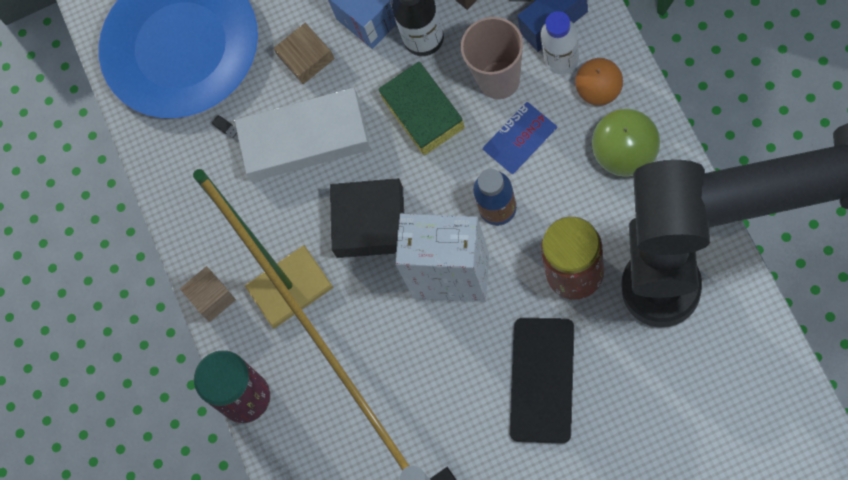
The depth of the box @ <302, 134> is 200 centimeters.
From where the picture was taken, the plug @ <224, 126> is about 204 centimeters away.
The distance from the camera to the plate @ <176, 53> comes out to 209 centimeters.
